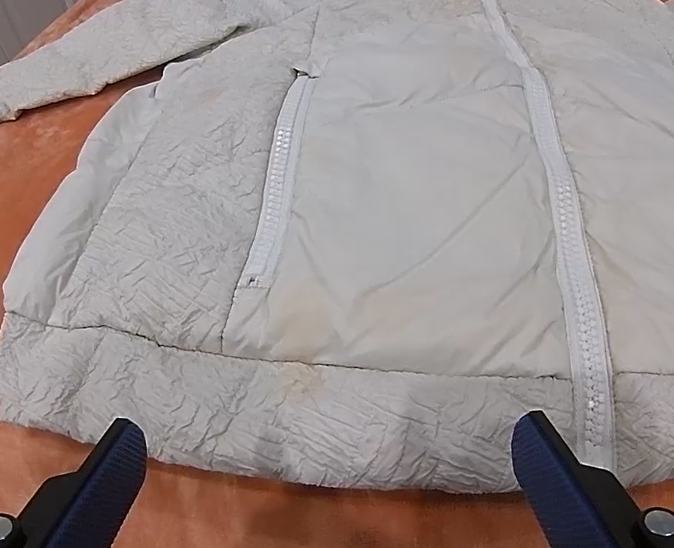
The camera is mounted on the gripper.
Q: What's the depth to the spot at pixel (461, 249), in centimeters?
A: 22cm
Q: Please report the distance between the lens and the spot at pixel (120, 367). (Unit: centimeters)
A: 21cm
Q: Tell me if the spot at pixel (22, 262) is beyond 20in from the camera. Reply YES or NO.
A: NO
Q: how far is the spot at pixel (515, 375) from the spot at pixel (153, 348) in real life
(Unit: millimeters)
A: 155mm
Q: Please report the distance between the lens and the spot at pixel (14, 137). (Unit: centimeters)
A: 39cm
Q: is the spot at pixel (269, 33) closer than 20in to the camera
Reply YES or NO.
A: YES
